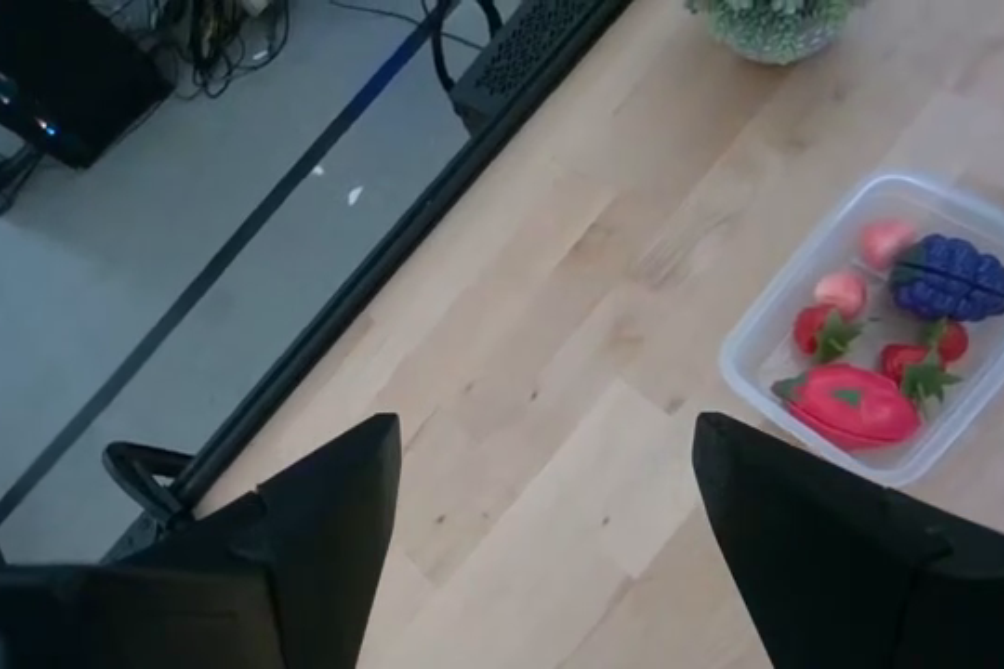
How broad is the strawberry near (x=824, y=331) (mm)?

33 millimeters

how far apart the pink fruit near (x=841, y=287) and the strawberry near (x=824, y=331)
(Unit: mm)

35 millimeters

